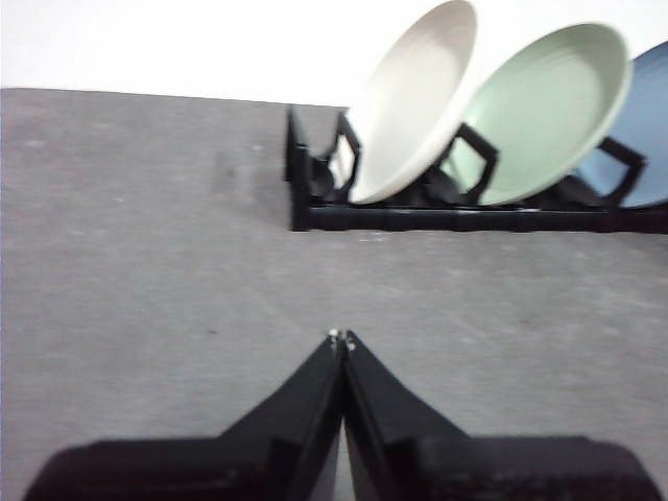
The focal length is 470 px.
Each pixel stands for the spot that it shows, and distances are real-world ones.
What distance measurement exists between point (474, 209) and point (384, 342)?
0.203 metres

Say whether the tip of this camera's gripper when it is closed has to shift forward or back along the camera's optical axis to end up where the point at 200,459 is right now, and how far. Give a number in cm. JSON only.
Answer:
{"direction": "back", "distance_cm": 7.8}

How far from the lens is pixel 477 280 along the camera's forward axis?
388 millimetres

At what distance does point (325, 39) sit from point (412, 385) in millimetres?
584

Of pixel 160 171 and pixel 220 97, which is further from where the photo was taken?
pixel 220 97

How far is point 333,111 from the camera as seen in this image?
73.7 centimetres

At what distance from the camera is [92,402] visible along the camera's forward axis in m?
0.250

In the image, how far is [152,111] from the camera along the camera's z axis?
64.2 cm

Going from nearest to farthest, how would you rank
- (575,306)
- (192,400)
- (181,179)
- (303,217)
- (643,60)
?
(192,400) → (575,306) → (303,217) → (181,179) → (643,60)

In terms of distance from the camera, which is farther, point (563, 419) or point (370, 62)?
point (370, 62)

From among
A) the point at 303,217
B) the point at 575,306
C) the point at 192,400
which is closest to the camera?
the point at 192,400

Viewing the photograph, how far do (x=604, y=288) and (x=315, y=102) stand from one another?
0.521m

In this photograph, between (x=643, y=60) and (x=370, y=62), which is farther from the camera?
(x=370, y=62)

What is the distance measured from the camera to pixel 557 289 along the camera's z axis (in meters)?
0.388

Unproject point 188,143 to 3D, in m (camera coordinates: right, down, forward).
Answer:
(-0.181, -0.128, 0.562)

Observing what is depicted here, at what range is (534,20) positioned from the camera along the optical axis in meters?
0.751

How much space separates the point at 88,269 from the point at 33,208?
11.2 centimetres

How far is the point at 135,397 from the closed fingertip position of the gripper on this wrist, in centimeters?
17.3

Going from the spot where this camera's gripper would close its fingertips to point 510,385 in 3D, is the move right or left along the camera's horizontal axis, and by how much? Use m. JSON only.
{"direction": "right", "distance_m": 0.104}

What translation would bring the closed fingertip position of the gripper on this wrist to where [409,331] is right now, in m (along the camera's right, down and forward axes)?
(0.047, 0.028, 0.192)

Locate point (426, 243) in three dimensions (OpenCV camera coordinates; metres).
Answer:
(0.077, -0.007, 0.429)

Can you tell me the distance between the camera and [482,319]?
1.131 ft

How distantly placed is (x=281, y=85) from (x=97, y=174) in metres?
0.356

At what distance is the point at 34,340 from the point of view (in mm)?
281

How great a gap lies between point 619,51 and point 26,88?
740 mm

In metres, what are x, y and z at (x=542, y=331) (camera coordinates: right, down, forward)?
(0.143, 0.057, 0.341)

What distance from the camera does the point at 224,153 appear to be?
0.549 metres
